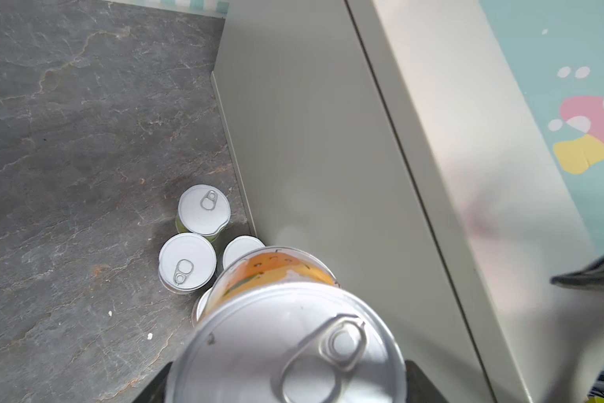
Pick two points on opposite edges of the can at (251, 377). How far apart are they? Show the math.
True span: about 7.0 cm
Opposite edges: (168, 377), (405, 377)
Span in pixels = 405 - 168 = 237 px
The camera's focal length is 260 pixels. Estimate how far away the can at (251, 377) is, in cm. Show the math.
Distance from the camera = focal length * true span / span in pixels = 260 * 7.0 / 237 = 7.7 cm
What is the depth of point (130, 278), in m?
0.380
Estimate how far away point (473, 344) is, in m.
0.177
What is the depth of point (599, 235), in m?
0.543
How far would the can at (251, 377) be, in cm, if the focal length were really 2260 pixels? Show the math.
Distance from the camera = focal length * true span / span in pixels = 2260 * 7.0 / 237 = 66.8 cm
